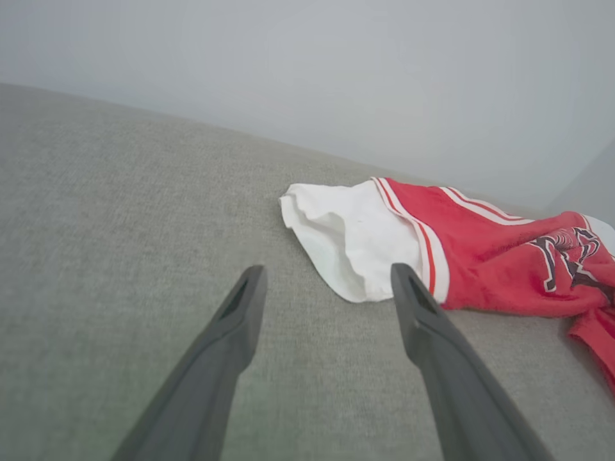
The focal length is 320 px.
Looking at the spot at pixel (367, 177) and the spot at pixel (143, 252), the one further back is the spot at pixel (367, 177).
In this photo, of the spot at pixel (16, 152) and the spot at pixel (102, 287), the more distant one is the spot at pixel (16, 152).
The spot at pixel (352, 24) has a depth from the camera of 39.8 cm.
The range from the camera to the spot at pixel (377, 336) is 18.8 cm.
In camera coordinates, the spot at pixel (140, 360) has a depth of 15.1 cm.
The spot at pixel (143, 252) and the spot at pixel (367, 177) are 21.9 cm apart.
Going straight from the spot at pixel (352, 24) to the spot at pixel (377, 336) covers 39.4 cm.
